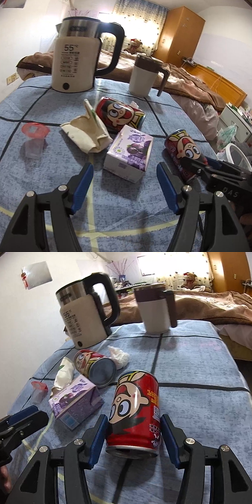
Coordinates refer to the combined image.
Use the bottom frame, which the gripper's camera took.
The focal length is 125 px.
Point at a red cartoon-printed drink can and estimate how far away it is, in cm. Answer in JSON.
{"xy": [135, 410], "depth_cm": 10.3}
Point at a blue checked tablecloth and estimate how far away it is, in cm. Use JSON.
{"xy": [204, 364], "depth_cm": 18.4}
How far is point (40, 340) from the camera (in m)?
1.03
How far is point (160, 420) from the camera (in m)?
0.11
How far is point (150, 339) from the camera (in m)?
0.28
